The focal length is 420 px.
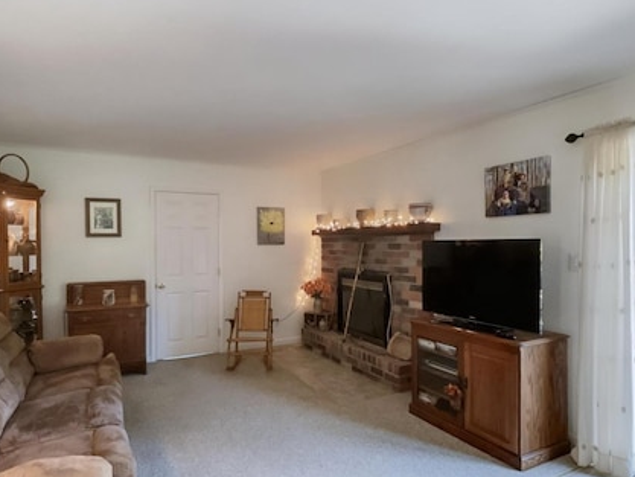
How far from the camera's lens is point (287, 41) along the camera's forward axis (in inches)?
84.6

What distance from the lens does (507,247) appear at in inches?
117

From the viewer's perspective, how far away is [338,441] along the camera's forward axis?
2.91 m

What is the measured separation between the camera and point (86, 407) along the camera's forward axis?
7.74 feet

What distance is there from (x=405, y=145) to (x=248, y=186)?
81.6 inches

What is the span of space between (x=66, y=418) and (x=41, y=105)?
2.20 metres

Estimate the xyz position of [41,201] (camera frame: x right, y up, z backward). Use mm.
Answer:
(-2941, 385, -4308)

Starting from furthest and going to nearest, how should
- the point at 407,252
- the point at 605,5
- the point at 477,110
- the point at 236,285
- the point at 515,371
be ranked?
the point at 236,285 > the point at 407,252 > the point at 477,110 > the point at 515,371 > the point at 605,5

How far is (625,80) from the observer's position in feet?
9.07

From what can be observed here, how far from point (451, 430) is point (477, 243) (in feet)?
4.50

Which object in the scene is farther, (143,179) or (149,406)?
(143,179)

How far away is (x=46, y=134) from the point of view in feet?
12.3

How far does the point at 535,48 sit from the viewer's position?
232 centimetres

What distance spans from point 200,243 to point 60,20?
3449mm

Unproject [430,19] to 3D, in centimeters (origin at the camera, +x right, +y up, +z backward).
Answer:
(49, 97, -199)

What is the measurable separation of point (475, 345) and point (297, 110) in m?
2.11

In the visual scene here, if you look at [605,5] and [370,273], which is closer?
[605,5]

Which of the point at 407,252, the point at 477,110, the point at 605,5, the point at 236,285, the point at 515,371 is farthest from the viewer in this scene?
the point at 236,285

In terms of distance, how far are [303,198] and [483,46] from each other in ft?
12.2

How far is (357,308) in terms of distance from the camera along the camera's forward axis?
16.2 ft

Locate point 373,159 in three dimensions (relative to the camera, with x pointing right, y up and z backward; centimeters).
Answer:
(61, 88, -490)

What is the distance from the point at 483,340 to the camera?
2.91 meters

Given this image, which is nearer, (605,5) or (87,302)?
(605,5)
